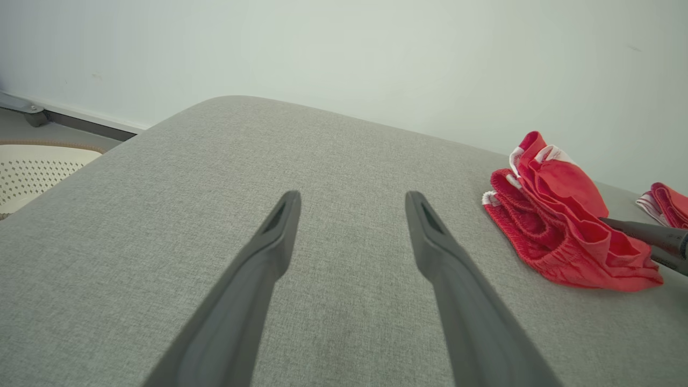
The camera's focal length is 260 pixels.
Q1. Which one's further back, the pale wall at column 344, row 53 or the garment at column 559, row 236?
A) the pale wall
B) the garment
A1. A

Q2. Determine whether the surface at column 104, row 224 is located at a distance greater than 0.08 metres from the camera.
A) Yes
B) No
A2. A

